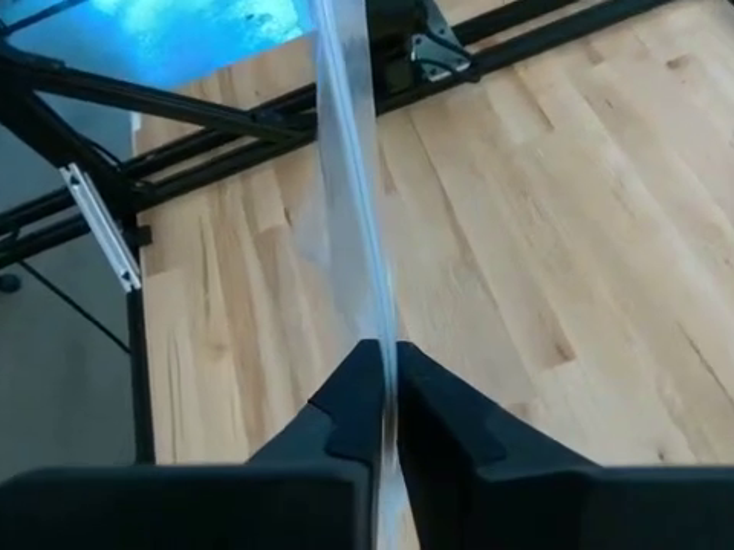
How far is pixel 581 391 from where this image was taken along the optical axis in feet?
1.38

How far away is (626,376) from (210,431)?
376 millimetres

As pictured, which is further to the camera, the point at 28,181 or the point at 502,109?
the point at 28,181

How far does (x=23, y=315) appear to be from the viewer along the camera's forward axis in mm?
1510

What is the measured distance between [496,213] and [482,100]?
150 mm

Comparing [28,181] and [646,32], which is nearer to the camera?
[646,32]

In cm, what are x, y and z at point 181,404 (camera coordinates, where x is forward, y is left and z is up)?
(48.8, 18.7, -13.0)

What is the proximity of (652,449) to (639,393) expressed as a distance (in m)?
0.04

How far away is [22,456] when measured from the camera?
51.62 inches

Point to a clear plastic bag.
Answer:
[352,229]

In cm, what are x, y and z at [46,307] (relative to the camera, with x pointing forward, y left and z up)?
(150.3, 101.1, -10.3)

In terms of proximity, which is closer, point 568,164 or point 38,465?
point 568,164

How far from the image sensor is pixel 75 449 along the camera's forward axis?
1.29m

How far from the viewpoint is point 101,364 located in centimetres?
137.9

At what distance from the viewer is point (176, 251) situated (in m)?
0.57

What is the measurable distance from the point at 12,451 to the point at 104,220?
1.19m

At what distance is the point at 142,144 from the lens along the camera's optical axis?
2.117 feet

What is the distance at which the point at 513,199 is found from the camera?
507mm
